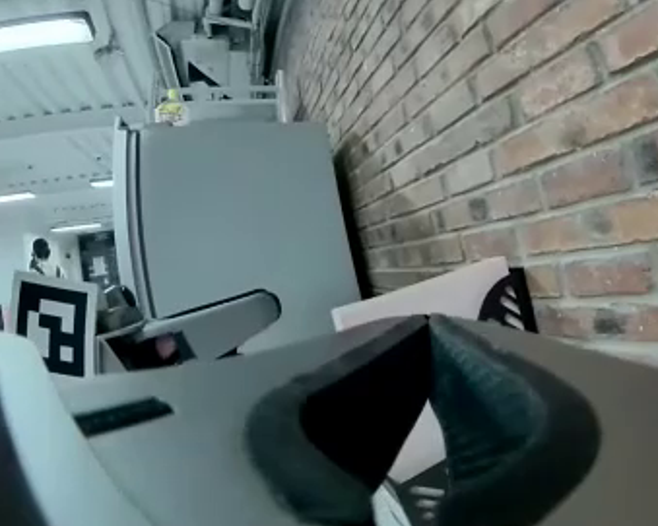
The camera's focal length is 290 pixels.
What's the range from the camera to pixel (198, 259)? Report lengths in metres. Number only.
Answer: 0.704
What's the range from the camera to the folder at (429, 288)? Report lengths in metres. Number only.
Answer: 0.342
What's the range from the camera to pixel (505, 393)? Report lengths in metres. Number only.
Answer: 0.066
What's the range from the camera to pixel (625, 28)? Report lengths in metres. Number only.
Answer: 0.118
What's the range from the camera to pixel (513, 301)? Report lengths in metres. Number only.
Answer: 0.347
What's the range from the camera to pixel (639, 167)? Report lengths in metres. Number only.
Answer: 0.165
